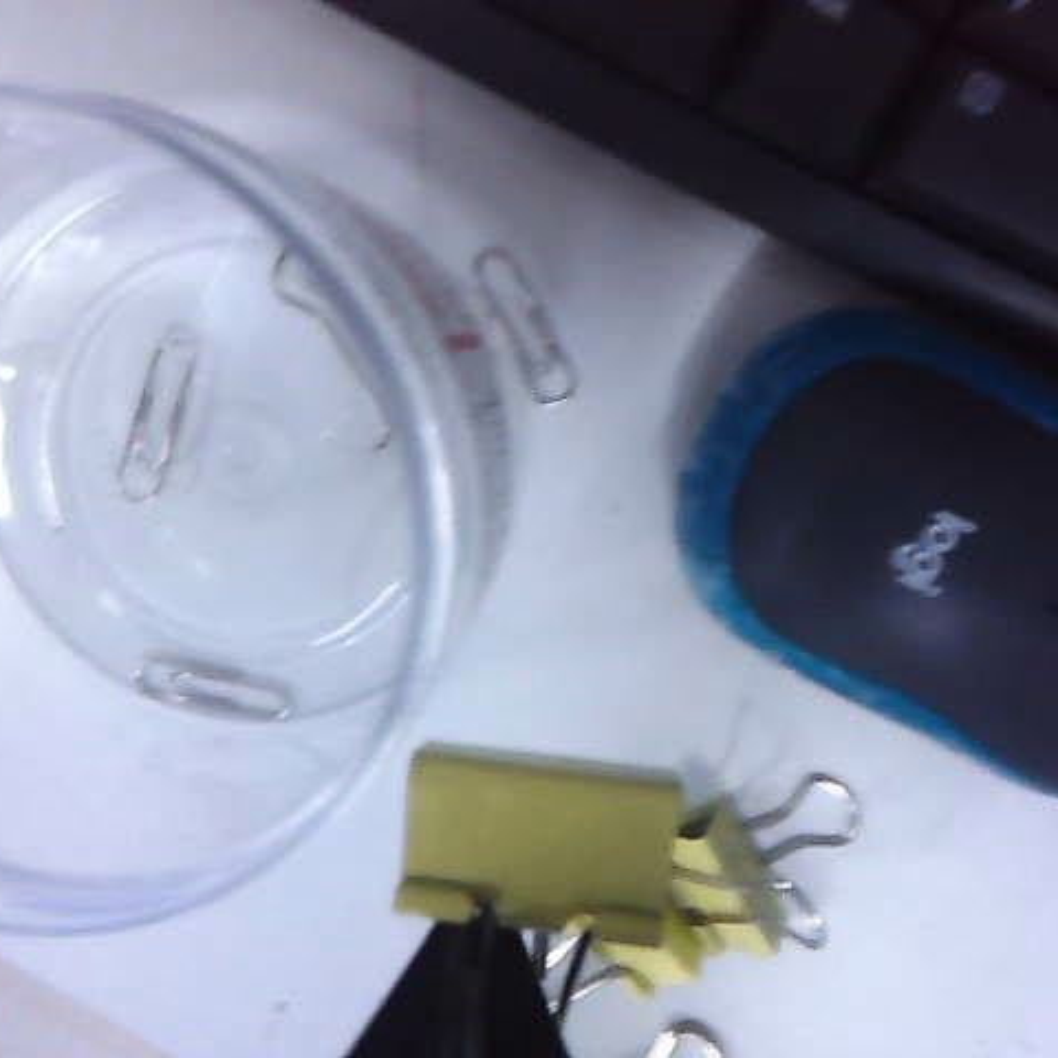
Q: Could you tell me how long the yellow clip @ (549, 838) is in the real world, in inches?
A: It's about 1.0 in long.
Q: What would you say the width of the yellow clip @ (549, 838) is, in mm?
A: Approximately 15 mm.
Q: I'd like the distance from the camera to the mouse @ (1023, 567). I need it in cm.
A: Depth: 13.4 cm.
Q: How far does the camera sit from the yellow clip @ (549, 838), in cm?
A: Around 9.3 cm.
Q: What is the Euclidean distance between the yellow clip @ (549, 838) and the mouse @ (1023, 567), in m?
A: About 0.078 m apart.
